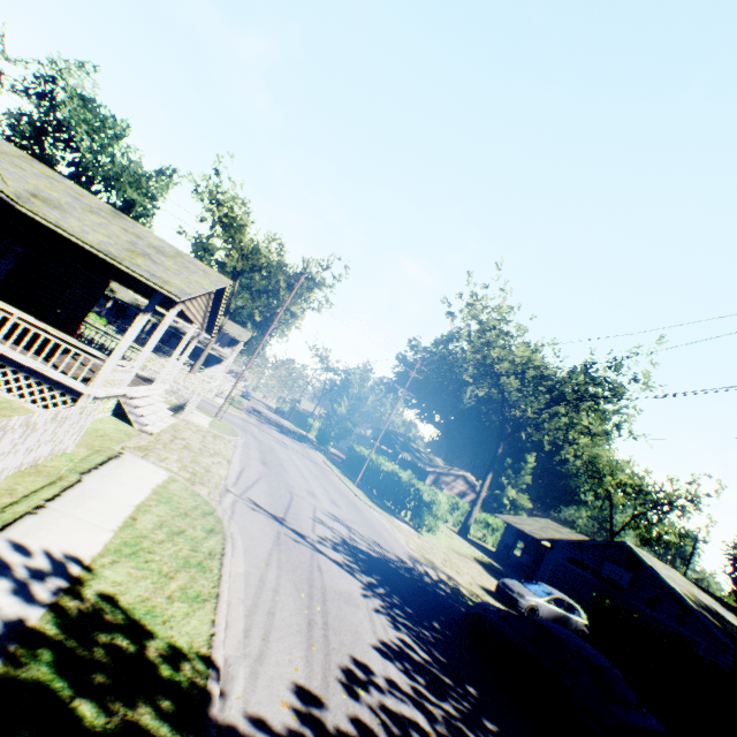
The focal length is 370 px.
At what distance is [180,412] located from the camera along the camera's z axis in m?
20.1

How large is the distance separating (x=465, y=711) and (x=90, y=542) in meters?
7.19

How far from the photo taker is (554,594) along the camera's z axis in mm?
17453

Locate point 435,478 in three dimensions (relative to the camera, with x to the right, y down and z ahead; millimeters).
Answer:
(8901, 14530, 48688)

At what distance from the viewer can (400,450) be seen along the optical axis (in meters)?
47.5

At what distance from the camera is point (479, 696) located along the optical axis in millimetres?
7652

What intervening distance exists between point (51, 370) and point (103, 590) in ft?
25.3

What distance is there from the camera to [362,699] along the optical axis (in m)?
5.63

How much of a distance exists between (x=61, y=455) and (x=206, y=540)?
12.5ft

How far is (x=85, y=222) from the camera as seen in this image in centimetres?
1111

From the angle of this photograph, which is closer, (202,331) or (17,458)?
(17,458)

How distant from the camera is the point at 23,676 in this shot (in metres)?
3.34

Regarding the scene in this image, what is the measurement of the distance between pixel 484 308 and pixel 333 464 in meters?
23.2

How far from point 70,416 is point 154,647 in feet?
16.6

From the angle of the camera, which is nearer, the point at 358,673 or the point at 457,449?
the point at 358,673

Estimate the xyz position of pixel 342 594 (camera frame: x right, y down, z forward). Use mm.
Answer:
(-625, 5455, 8883)

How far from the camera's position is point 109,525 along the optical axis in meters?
6.34

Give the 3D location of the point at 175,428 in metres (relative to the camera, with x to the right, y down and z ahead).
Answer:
(-8.46, 2.65, 16.16)

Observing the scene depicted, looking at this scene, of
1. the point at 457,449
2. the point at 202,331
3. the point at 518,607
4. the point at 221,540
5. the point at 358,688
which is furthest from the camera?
the point at 457,449

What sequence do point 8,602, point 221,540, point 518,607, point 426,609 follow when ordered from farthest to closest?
point 518,607 → point 426,609 → point 221,540 → point 8,602

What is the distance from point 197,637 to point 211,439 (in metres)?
14.0

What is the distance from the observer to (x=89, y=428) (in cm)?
1061
